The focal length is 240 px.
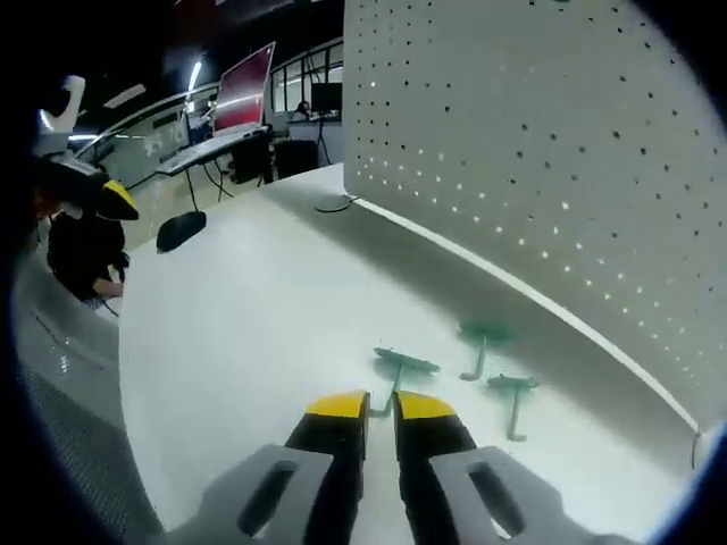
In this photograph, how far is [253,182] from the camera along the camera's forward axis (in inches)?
110.46

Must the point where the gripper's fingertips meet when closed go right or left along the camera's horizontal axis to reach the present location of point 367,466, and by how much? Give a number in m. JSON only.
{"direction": "left", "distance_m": 0.017}

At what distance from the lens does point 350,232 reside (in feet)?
0.944

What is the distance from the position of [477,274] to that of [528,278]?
5.5 cm

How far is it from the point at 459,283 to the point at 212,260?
0.932ft

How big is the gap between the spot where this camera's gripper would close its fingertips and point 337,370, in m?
0.048

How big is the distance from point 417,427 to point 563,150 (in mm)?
209

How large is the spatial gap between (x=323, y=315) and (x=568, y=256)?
0.723 ft

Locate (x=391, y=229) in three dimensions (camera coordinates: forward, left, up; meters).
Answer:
(0.295, -0.017, 0.060)

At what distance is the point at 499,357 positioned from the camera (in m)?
0.161

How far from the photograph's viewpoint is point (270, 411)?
5.00 inches

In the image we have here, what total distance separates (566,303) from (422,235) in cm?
18.4

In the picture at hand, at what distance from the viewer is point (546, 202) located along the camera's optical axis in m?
0.159

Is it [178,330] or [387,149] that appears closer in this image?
[178,330]

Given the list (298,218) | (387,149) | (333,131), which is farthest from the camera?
(333,131)

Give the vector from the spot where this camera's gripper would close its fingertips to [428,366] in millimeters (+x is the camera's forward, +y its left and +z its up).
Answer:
(23, -23, -3)

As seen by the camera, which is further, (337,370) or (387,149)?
(387,149)

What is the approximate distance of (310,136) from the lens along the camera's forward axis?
2196 mm

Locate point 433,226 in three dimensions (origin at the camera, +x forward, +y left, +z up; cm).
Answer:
(26.9, -6.4, 6.0)

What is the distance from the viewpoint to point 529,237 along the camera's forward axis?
0.612 ft

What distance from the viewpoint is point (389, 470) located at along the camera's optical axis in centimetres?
10.4

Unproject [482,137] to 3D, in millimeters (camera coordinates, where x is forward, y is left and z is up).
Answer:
(173, -93, 126)

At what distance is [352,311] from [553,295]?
0.632 feet

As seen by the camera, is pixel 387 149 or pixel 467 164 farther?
pixel 387 149

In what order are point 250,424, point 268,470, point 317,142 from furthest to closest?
1. point 317,142
2. point 250,424
3. point 268,470

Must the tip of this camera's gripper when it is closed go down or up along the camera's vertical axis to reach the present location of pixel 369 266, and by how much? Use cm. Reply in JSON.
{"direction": "up", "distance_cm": 6.7}

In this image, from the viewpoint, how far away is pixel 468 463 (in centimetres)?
5.1
